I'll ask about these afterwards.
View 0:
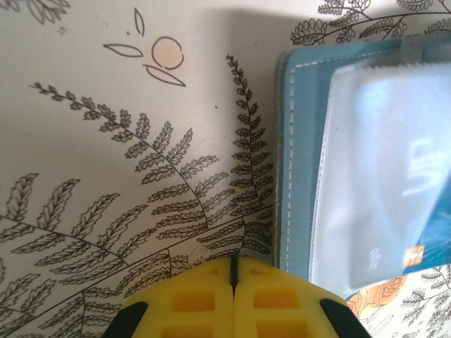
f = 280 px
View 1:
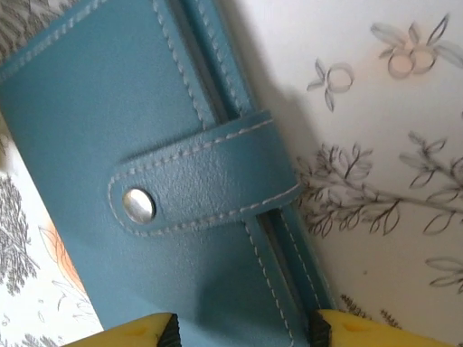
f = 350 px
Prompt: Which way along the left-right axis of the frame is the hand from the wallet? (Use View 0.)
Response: Left.

